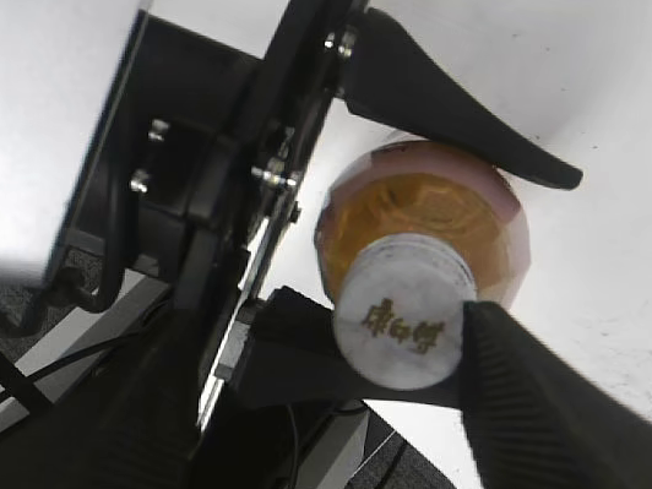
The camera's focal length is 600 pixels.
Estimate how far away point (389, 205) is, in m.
0.159
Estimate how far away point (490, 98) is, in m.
0.323
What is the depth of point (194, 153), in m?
0.137
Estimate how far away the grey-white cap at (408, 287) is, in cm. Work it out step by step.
True size: about 3.3 cm
Edge pixels: (384, 386), (422, 235)
Size in the image = sqrt((422 - 384)^2 + (386 - 235)^2) = 156 px
Depth = focal length * true size / size in the image = 600 * 3.3 / 156 = 12.7 cm
